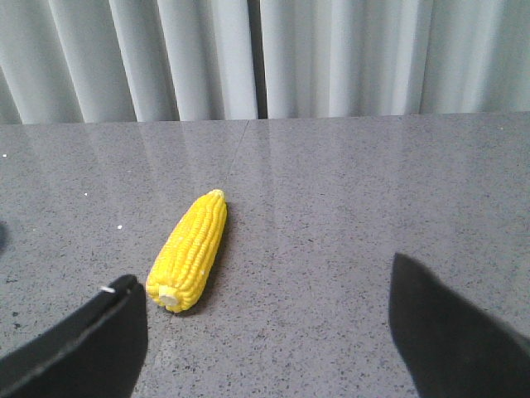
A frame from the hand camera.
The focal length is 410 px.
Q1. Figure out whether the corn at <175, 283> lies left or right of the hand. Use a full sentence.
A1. The corn at <175, 283> is positioned to the gripper's left.

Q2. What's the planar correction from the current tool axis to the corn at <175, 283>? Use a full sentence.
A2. To center the corn at <175, 283> on the tool axis, the gripper moves 7.9 cm left and 12.8 cm down.

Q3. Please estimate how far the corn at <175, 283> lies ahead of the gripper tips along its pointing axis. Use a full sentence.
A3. In the pointing direction, the distance still to close between the jaws and the corn at <175, 283> is 20.2 cm.

